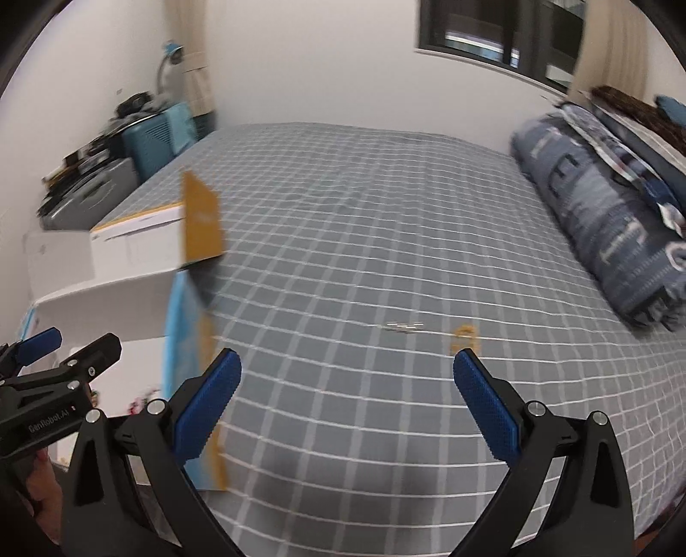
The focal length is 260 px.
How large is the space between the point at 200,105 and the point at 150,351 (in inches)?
45.88

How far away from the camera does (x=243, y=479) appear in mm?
202

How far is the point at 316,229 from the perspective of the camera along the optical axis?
0.541m

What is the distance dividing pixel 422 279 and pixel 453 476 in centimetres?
31.5

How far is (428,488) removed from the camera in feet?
0.667

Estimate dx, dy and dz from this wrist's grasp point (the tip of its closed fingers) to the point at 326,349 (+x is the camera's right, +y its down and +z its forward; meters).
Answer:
(-0.032, 0.054, 0.201)

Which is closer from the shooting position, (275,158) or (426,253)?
(426,253)

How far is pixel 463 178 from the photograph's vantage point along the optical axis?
76.9 cm

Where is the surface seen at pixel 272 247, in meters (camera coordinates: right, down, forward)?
(-0.150, -0.062, 0.490)

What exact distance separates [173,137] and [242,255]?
0.919 m

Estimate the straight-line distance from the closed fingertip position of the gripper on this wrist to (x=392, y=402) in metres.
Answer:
0.190

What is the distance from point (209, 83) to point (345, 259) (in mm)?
1205

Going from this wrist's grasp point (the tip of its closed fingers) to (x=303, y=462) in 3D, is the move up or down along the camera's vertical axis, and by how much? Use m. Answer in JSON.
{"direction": "down", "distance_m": 0.155}

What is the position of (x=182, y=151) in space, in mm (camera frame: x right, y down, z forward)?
(-779, -591, 937)

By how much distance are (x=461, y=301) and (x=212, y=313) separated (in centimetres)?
39.2

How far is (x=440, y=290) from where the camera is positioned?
0.423m

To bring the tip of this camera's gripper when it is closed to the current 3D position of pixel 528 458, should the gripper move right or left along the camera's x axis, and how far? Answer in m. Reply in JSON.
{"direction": "right", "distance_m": 0.043}

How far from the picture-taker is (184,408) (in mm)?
62

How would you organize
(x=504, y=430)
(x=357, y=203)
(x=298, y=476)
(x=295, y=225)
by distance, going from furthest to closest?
1. (x=357, y=203)
2. (x=295, y=225)
3. (x=298, y=476)
4. (x=504, y=430)

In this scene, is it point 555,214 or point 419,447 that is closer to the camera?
point 419,447

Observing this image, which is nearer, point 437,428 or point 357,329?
point 437,428

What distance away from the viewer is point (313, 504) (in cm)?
18.9

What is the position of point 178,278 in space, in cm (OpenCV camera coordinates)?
(-18.9, -0.1, 24.6)

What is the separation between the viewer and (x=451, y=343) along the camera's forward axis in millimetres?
341

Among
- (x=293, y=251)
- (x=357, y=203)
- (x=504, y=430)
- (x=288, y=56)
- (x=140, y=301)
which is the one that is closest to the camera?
(x=504, y=430)

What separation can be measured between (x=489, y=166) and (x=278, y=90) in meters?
0.948

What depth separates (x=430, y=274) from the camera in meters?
0.451
